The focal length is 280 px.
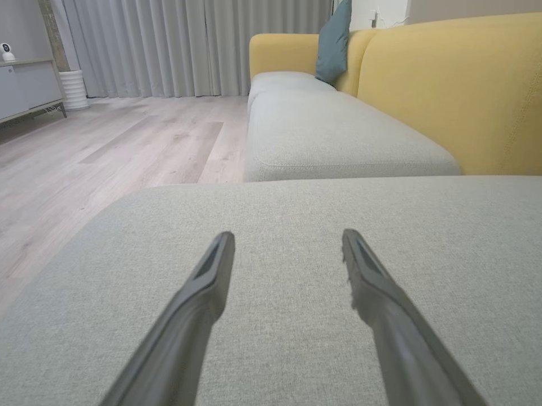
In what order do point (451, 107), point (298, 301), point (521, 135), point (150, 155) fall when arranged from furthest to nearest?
point (150, 155) > point (451, 107) > point (521, 135) > point (298, 301)

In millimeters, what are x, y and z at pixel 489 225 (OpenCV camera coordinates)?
(280, 29, 332)

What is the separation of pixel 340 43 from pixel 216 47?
2203mm

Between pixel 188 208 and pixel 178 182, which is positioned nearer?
pixel 188 208

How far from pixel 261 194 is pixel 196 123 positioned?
2.118 metres

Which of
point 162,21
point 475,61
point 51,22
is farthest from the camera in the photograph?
point 162,21

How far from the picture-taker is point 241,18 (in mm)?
3268

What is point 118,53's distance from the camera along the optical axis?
338.3cm

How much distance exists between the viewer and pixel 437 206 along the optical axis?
380 millimetres

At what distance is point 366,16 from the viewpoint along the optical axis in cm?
219.7

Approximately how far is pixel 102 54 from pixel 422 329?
4287 millimetres

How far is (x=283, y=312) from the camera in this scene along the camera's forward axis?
0.792 feet

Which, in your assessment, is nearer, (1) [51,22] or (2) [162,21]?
(1) [51,22]

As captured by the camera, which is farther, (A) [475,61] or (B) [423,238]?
(A) [475,61]

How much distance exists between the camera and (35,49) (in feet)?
8.690

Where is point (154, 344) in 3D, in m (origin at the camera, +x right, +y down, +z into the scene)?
(-0.026, 0.032, 0.061)

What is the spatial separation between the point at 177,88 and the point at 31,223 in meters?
2.946

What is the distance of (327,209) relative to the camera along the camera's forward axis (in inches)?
15.12

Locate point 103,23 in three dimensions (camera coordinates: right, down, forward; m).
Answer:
(-1.904, -2.043, 3.226)

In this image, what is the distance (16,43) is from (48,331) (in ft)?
11.083

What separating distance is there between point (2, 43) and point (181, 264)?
3.222 m

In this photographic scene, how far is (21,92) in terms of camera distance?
210.7cm

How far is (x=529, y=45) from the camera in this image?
0.550 meters
